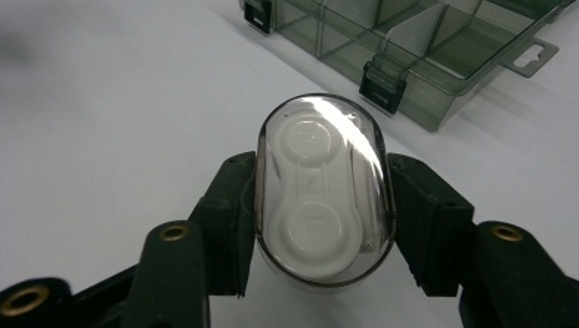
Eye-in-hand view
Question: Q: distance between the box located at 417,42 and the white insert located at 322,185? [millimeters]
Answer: approximately 168 millimeters

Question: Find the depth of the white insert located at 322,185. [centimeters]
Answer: approximately 8 centimeters

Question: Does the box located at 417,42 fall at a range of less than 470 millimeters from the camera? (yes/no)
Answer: yes

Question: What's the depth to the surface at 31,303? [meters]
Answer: approximately 0.06 meters

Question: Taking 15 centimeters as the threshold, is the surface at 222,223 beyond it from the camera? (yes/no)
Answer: no

